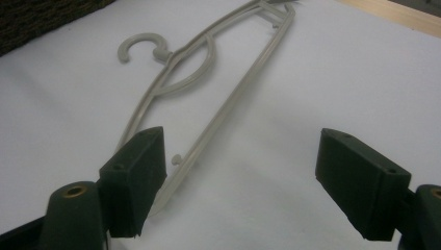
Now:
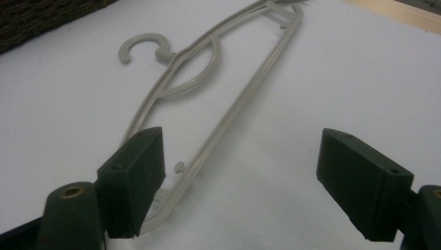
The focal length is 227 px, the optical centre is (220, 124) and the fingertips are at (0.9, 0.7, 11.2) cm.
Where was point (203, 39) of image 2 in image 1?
[198, 38]
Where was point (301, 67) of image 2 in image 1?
[292, 64]
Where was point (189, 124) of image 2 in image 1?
[186, 119]
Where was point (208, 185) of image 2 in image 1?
[203, 176]
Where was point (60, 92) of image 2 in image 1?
[62, 90]
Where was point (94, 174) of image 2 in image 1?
[96, 173]
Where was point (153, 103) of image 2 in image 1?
[151, 100]
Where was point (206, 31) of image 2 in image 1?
[201, 31]
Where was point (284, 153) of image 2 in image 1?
[278, 148]
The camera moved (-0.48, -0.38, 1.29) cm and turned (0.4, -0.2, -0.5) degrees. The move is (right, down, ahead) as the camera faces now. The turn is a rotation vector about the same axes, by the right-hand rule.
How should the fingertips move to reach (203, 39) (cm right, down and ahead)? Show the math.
Same point in image 1: (198, 38)
Lens distortion: small
Without the rotation = (198, 38) rotated by (-0.4, 0.2, 0.5) degrees = (200, 40)
Shift in x = 200 - 203 = -3 px, too small to triangulate
Depth by eye: about 29.0 cm
Right of the camera = (x - centre x) * depth / focal length = (203 - 220) * 29.0 / 227 = -2.2 cm
Down from the camera = (y - centre y) * depth / focal length = (39 - 124) * 29.0 / 227 = -10.9 cm
Offset = (right, down, depth) - fingertips = (-2.2, -10.9, 29.0) - (0.9, 0.7, 11.2) = (-3.1, -11.6, 17.8) cm
Is that point where the fingertips would close? no
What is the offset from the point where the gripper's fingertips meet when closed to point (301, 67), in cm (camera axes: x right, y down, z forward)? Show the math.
Same point in image 1: (292, 64)
Lens distortion: small
Without the rotation = (292, 64) rotated by (-0.4, 0.2, 0.5) degrees = (293, 66)
Shift in x = 293 - 301 = -8 px, too small to triangulate
Depth by eye: about 26.7 cm
Right of the camera = (x - centre x) * depth / focal length = (301 - 220) * 26.7 / 227 = 9.5 cm
Down from the camera = (y - centre y) * depth / focal length = (67 - 124) * 26.7 / 227 = -6.7 cm
Offset = (right, down, depth) - fingertips = (9.5, -6.7, 26.7) - (0.9, 0.7, 11.2) = (8.6, -7.4, 15.5) cm
Is that point where the fingertips would close? no
